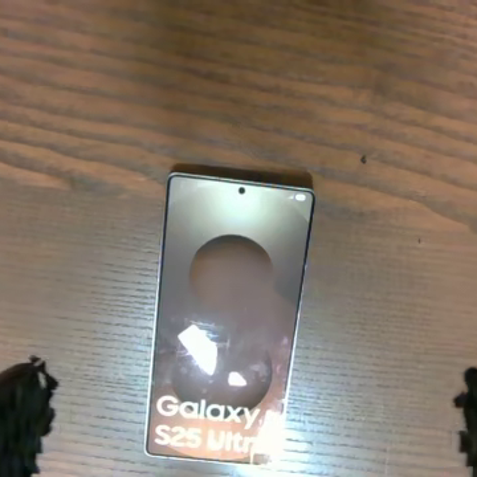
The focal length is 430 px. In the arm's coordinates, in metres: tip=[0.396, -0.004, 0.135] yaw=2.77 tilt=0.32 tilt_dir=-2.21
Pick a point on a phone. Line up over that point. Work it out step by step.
Phone: pixel (236, 220)
Spot straight below the gripper: (240, 265)
Error right in the image ≈ -0.002 m
Error up in the image ≈ 0.024 m
Image right, in the arm's axes = (cos(yaw), sin(yaw)) = (cos(2.77), sin(2.77)) = (-0.932, 0.363)
Image up, in the arm's axes = (-sin(yaw), cos(yaw)) = (-0.363, -0.932)
Move = error right * image right + error up * image up = -0.002 * (-0.932, 0.363) + 0.024 * (-0.363, -0.932) = (-0.007, -0.023) m
New position = tip + move = (0.396, -0.004) + (-0.007, -0.023) = (0.389, -0.027) m
Length of the move = sqrt((-0.007)^2 + (-0.023)^2) = 0.024 m
Lined up before the move (within 0.02 m)? 0.024 >= 0.02, so no
